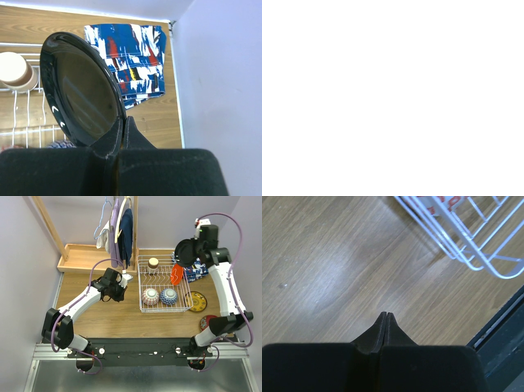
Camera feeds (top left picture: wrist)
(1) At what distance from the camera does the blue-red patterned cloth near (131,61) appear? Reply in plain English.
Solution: The blue-red patterned cloth near (131,61) appears at a camera distance of 49.0 centimeters.
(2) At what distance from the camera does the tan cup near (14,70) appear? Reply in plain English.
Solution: The tan cup near (14,70) appears at a camera distance of 33.7 centimeters.
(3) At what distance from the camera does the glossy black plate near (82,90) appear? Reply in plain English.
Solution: The glossy black plate near (82,90) appears at a camera distance of 18.7 centimeters.
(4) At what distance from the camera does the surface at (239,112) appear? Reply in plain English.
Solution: The surface at (239,112) appears at a camera distance of 37.9 centimeters.
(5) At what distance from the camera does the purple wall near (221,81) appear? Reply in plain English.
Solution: The purple wall near (221,81) appears at a camera distance of 42.5 centimeters.
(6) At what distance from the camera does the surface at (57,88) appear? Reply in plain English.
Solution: The surface at (57,88) appears at a camera distance of 20.6 centimeters.
